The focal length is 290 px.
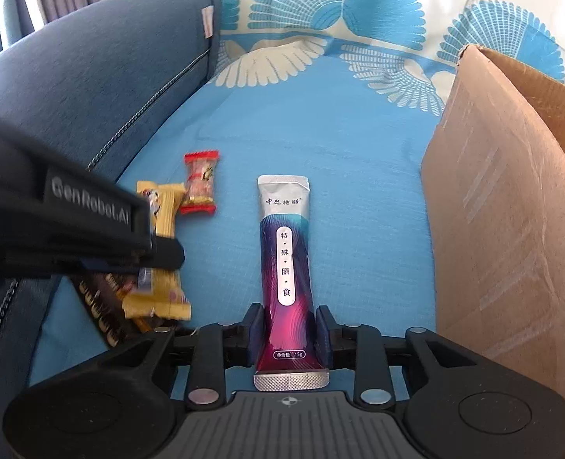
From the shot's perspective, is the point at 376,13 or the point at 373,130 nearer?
the point at 373,130

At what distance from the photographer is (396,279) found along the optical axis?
0.591 ft

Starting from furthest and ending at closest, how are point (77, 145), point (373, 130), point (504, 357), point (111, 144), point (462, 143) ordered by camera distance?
point (373, 130) → point (111, 144) → point (77, 145) → point (462, 143) → point (504, 357)

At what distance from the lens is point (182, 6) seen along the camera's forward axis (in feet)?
0.94

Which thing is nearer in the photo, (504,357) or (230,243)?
(504,357)

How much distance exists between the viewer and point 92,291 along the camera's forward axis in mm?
159

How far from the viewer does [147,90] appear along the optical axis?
0.885 feet

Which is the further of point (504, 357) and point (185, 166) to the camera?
point (185, 166)

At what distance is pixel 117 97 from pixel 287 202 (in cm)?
19.9

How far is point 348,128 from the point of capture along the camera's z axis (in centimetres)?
27.8

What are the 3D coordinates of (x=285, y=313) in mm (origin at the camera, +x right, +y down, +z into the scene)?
(1, 40, 137)

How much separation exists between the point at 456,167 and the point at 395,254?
74 millimetres

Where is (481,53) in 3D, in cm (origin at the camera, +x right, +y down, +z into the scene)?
(12.1, -11.1, 12.4)

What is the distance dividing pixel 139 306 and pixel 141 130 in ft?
0.71

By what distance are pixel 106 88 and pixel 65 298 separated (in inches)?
7.30

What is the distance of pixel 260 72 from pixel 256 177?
198 millimetres

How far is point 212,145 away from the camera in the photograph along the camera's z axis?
0.27 m

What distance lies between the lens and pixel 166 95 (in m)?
0.31

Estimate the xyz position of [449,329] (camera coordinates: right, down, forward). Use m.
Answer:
(0.096, 0.057, 0.142)

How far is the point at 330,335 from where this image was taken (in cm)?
9.6

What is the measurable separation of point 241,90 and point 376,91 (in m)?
0.17

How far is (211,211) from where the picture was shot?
0.710 feet

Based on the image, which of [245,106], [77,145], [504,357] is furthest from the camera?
[245,106]
